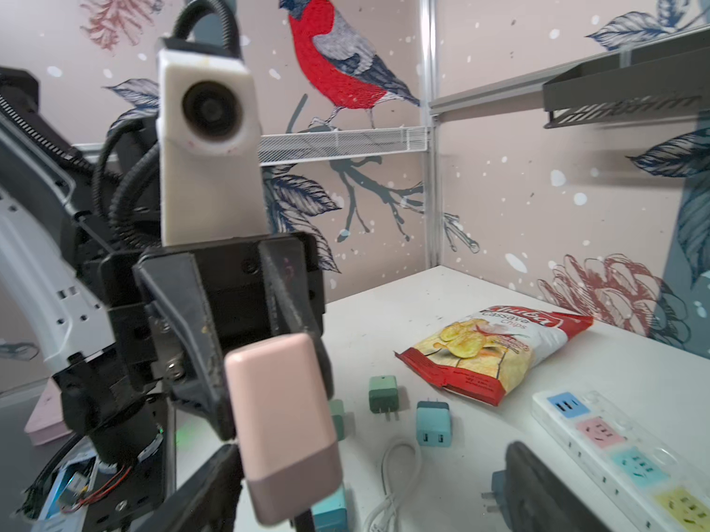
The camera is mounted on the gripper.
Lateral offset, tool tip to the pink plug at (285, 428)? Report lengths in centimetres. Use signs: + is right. -2.3
